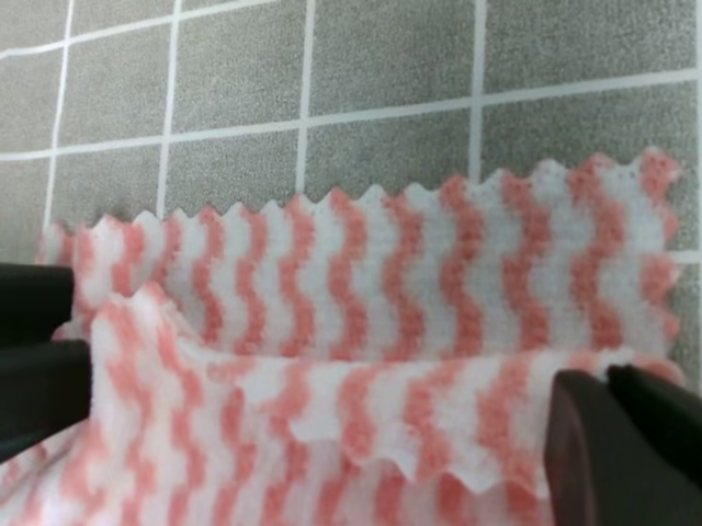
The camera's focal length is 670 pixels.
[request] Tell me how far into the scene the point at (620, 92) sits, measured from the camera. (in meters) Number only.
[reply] 0.151
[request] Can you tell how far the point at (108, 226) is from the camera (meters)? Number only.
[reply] 0.203
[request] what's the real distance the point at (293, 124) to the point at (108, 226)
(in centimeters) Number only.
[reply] 6.5
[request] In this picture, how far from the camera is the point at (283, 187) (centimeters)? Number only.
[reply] 18.8
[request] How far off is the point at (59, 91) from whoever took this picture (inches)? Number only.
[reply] 9.3
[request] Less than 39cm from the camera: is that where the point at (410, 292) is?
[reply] yes
